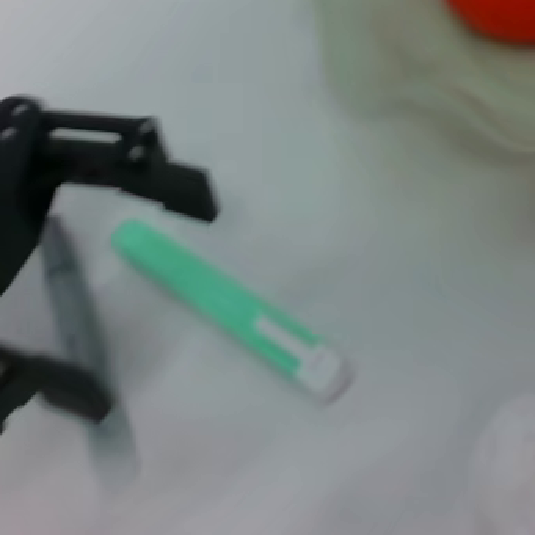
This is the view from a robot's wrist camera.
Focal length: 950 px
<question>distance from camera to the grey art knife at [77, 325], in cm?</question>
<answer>36.6 centimetres</answer>
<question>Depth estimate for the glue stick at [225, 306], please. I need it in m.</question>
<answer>0.350 metres</answer>
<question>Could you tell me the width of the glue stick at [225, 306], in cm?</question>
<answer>1.7 centimetres</answer>
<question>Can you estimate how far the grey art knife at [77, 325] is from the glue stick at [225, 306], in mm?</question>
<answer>61 millimetres</answer>
